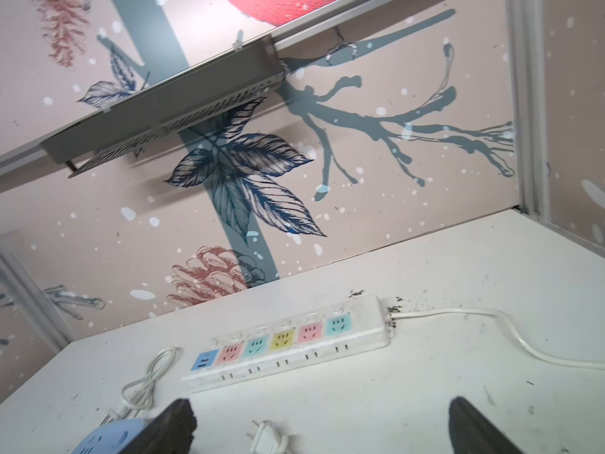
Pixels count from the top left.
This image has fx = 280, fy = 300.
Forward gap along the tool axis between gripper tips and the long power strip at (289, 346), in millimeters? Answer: About 230 mm.
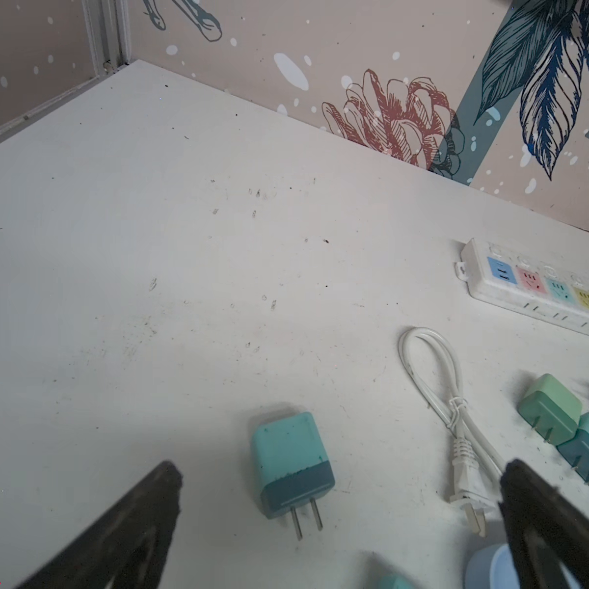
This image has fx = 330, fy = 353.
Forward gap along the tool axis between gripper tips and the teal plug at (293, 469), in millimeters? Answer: About 68 mm.
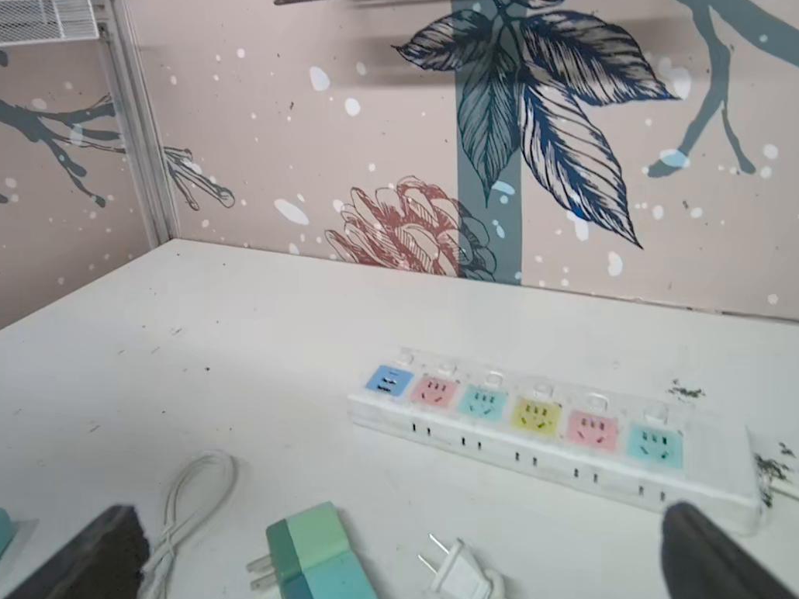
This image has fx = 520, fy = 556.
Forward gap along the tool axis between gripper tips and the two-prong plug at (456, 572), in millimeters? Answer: About 127 mm.
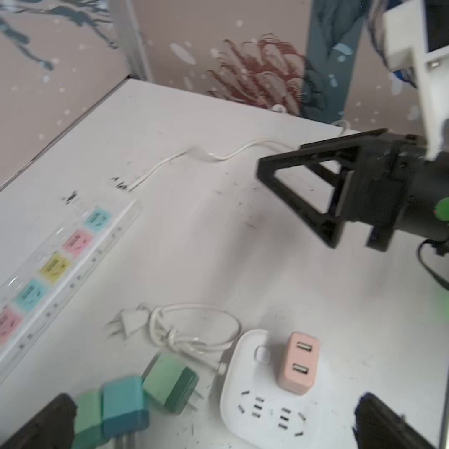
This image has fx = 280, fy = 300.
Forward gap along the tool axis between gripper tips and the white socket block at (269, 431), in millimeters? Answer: About 96 mm.
